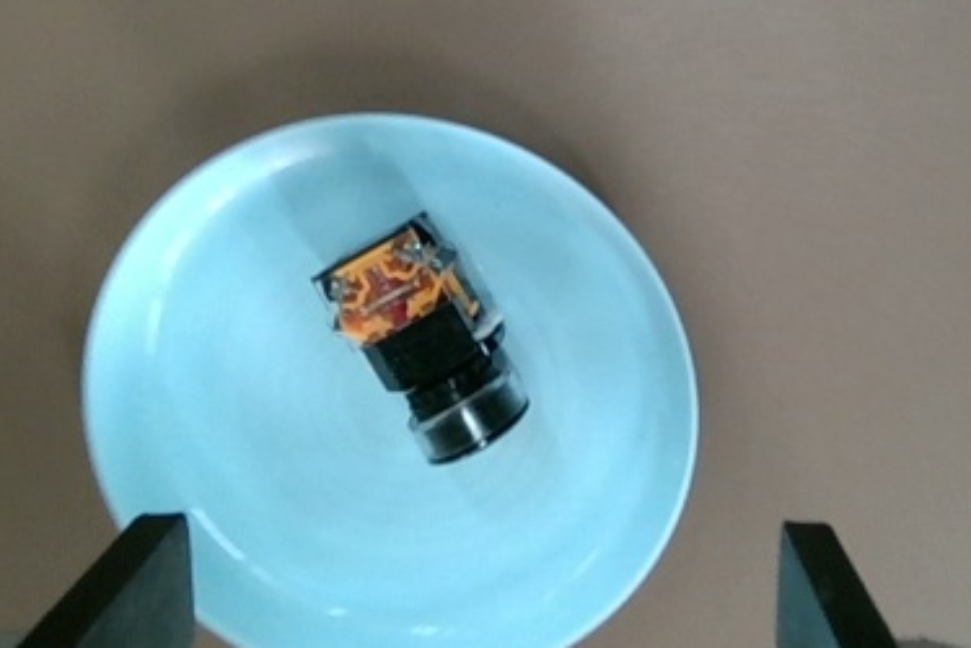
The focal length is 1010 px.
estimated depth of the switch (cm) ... 27.4
